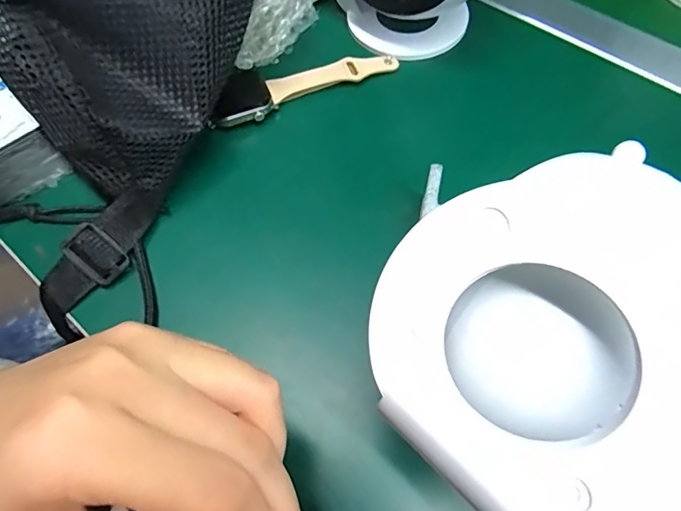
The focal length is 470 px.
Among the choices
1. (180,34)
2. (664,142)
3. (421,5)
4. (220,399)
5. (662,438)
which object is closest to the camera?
(662,438)

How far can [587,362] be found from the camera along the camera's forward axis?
119 millimetres

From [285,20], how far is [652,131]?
0.262m

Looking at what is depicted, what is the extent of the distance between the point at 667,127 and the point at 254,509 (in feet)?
1.174

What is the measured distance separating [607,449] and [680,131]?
30.2cm

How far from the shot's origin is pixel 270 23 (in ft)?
0.948

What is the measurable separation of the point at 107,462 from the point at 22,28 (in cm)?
19.8

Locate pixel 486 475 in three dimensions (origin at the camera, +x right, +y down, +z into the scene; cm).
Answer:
(3.9, 5.8, 12.4)

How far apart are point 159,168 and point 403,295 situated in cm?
17.3

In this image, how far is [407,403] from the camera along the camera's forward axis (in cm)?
13.4

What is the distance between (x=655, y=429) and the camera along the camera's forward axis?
0.342 feet

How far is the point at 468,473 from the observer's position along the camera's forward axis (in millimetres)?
127

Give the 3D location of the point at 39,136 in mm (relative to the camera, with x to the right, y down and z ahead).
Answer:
(-166, -66, 258)

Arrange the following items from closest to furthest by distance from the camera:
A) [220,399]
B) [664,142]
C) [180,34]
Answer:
1. [220,399]
2. [180,34]
3. [664,142]

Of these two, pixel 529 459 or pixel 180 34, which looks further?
pixel 180 34

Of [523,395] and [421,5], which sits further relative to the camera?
[421,5]

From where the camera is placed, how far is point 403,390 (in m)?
0.134

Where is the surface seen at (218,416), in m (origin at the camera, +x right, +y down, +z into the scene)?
(-0.032, 0.042, 0.122)

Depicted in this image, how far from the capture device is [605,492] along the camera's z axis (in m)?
0.108

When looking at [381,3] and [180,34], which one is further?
[381,3]

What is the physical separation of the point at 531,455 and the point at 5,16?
258 millimetres

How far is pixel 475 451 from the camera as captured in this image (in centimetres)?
12.6

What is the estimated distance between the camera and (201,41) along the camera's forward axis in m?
0.240
